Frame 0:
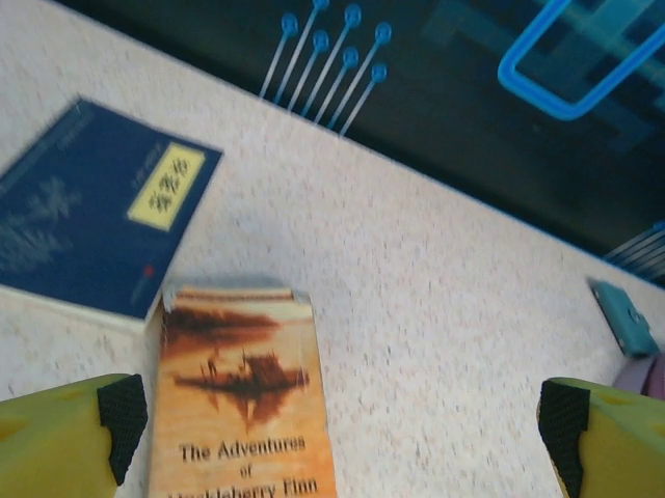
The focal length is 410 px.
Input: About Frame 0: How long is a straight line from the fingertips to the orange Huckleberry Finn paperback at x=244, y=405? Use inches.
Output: 7.2 inches.
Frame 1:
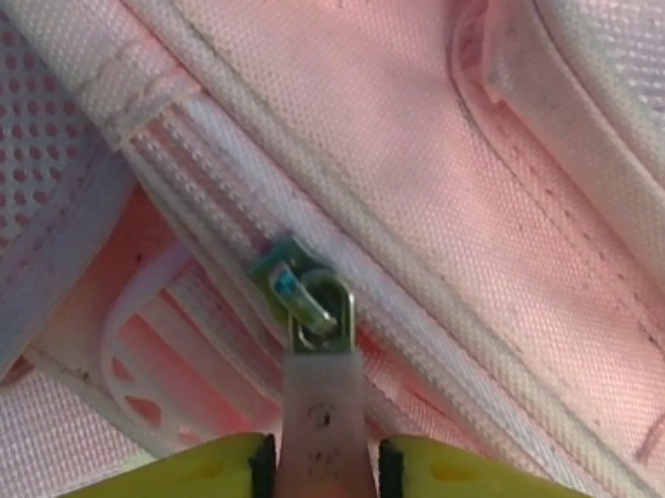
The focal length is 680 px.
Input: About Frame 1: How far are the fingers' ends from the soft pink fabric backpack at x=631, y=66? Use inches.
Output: 2.8 inches.
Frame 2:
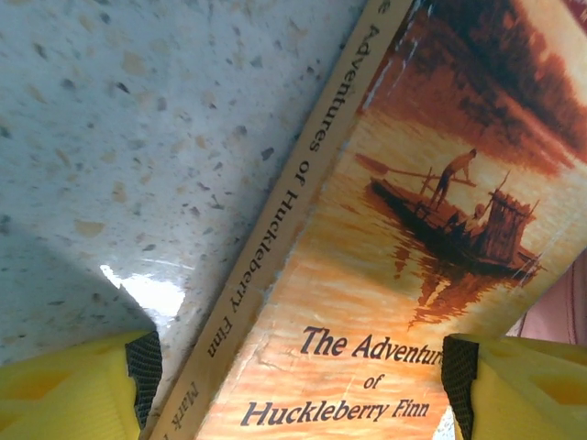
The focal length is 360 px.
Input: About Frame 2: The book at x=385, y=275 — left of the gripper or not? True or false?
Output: False.
